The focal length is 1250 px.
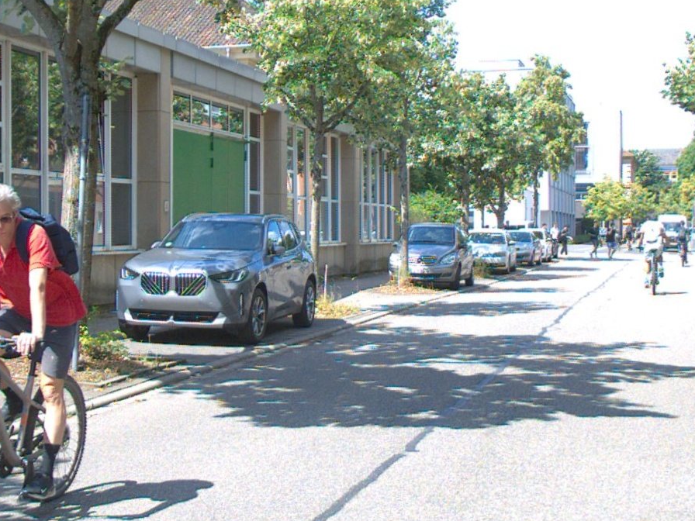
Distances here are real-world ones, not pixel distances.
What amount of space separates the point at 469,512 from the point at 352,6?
15.0 m

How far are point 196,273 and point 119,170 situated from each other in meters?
7.54

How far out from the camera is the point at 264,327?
16.6 metres

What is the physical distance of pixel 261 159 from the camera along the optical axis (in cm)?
3021

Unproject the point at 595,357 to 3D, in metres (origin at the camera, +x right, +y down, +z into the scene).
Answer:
(2.91, 1.09, 15.05)

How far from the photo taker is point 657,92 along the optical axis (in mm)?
37682

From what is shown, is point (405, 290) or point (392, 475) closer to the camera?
point (392, 475)

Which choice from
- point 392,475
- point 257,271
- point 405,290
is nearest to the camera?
point 392,475

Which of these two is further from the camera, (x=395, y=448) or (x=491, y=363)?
(x=491, y=363)

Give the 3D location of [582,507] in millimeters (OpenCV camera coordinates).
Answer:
(1304, 1310, 7136)

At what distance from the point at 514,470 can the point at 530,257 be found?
43.3m

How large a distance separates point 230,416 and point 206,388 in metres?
1.81

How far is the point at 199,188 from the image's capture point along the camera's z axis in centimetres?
2613

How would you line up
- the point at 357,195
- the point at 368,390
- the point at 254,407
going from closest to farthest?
1. the point at 254,407
2. the point at 368,390
3. the point at 357,195

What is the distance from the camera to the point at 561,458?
8.50 meters

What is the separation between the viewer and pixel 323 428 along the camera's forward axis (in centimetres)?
962

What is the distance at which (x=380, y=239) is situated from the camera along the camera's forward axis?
43.1m

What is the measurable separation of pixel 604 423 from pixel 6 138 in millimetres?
11273

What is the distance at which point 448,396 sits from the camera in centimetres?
1141

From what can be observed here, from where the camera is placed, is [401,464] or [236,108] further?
[236,108]

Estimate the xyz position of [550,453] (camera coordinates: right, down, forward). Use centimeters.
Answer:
(136, 124, 860)

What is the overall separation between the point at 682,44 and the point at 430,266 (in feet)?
39.0

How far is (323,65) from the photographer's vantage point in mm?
21119
